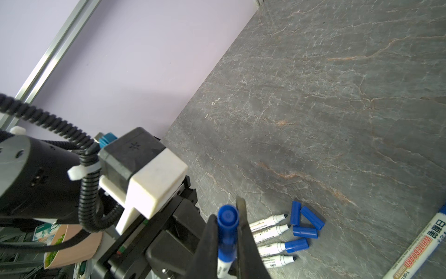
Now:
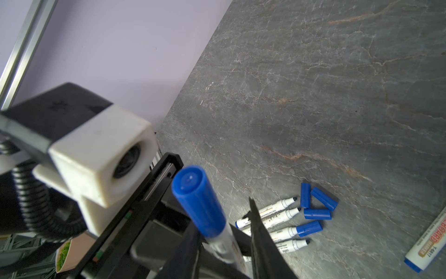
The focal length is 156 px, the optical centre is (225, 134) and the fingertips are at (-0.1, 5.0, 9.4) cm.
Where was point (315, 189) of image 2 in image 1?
[304, 208]
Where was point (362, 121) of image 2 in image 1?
[350, 149]
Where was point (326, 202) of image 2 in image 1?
[314, 221]
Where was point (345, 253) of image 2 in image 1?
[328, 272]
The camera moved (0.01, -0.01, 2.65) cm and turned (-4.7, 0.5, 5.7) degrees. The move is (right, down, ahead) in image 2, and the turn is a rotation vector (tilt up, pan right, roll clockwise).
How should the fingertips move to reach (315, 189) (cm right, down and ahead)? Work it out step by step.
Same point in image 1: (304, 208)
Lens distortion: small
Corrected for the turn = (304, 208) rotated by (4.7, -0.5, -5.7) degrees = (306, 185)
Disparity in x = 306 - 315 = -9 px, too small to triangulate
Depth by eye: about 23.7 cm
Right of the camera: about 13.5 cm
Down from the camera: about 7.9 cm
Offset = (right, down, depth) - fingertips = (13.5, 7.9, 23.7) - (-0.1, 5.0, 9.4) = (13.6, 2.9, 14.3) cm
If I closed now, would that point be between the fingertips? no
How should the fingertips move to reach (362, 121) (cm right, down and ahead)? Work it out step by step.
Same point in image 1: (350, 149)
Lens distortion: small
Corrected for the turn = (350, 149) rotated by (4.7, -0.5, -5.7) degrees = (348, 124)
Disparity in x = 348 - 362 = -14 px
Pixels from centre = 348 - 225 = 123 px
Depth = (focal length * move right - pixels from centre * move ahead) / disparity = (156 * 0.01 - 123 * 2.65) / (-14) = (1.56 - 325.95) / (-14) = -324.39 / (-14) = 23.2 cm
Right of the camera: about 20.2 cm
Down from the camera: about -1.8 cm
Offset = (right, down, depth) - fingertips = (20.2, -1.8, 23.2) - (-0.1, 5.0, 9.4) = (20.3, -6.8, 13.8) cm
If I closed now, would that point be between the fingertips? no
